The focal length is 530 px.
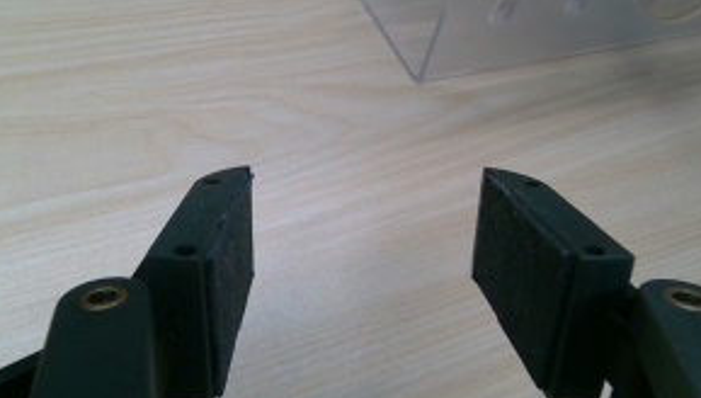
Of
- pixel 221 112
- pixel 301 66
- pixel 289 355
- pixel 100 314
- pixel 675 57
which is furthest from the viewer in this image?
pixel 675 57

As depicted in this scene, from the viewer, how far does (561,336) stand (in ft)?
0.27

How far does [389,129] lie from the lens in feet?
0.69

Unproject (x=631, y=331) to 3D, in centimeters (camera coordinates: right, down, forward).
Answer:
(4.0, 1.9, 7.6)

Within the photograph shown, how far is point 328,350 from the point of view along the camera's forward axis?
15.3 centimetres

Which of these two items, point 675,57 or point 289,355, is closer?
point 289,355

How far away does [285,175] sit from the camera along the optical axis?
0.613ft

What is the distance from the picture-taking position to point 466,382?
15.5 cm

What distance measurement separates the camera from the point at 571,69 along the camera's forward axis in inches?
9.90

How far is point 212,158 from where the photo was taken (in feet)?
0.61

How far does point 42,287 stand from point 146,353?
0.356 ft

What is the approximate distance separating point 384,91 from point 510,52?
0.06 metres

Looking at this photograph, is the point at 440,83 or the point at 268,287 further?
the point at 440,83

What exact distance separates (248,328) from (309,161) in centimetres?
6.7

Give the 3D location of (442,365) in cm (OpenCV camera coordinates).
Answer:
(2.7, 5.0, 15.7)

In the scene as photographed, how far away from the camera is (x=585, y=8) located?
0.747 ft

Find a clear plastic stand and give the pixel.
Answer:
[496,3]

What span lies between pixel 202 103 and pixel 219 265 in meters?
0.13
